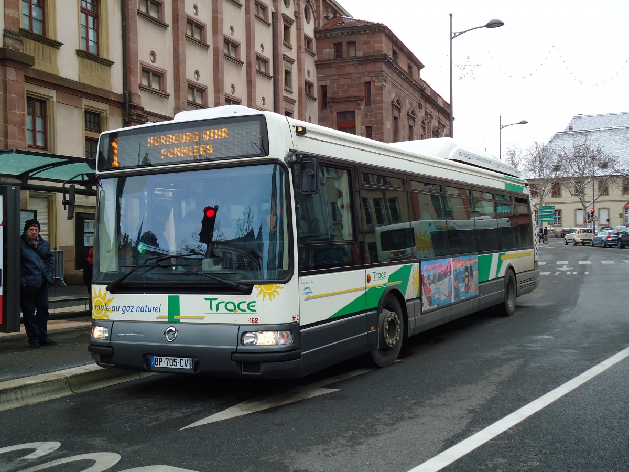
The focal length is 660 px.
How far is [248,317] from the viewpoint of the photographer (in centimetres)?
601

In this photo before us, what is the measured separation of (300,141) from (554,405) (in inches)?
135

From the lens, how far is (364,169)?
7.76 metres

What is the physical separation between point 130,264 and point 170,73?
21454 mm

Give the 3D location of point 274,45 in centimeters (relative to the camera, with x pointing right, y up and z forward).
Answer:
(-213, 1011, 3516)

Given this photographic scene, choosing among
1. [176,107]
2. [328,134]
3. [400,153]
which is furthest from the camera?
[176,107]

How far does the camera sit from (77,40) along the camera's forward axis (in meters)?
21.5

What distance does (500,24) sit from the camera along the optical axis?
81.7 ft

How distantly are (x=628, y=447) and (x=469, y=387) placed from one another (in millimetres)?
2099

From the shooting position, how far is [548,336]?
10.2m

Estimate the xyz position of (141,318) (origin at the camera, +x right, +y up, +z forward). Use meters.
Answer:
(-1.67, -0.79, 6.40)

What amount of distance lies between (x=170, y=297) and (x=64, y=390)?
1.79m

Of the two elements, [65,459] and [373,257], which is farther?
[373,257]

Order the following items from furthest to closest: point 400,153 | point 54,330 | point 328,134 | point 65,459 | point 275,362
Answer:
point 54,330 → point 400,153 → point 328,134 → point 275,362 → point 65,459

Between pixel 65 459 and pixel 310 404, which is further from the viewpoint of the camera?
pixel 310 404

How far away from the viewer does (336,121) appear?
45.9 meters

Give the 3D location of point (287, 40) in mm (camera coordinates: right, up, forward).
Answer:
(-1563, 11303, 38250)

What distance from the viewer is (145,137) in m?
6.77

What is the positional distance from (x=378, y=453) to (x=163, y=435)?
1776 mm

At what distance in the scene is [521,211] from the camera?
47.1ft

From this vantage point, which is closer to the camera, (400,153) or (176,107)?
(400,153)

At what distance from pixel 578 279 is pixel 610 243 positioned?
37.8 meters

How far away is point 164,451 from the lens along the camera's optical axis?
16.0ft
